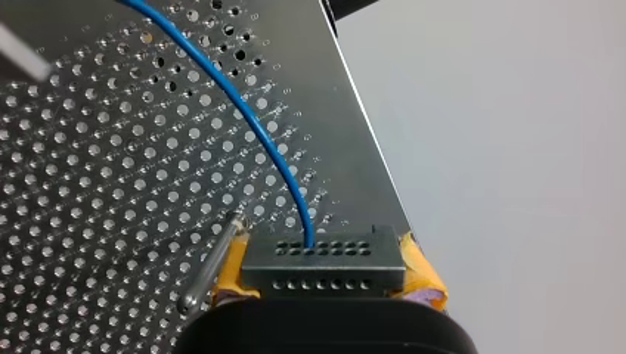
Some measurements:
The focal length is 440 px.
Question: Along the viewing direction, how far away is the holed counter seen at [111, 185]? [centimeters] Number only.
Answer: 37.0

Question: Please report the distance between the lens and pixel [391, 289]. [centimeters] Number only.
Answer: 10.9

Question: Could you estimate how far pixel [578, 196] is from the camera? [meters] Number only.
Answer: 0.387

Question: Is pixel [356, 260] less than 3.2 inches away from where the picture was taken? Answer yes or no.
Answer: no

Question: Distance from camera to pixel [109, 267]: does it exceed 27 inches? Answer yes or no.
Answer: no

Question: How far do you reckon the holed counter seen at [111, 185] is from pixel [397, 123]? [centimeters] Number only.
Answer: 24.3

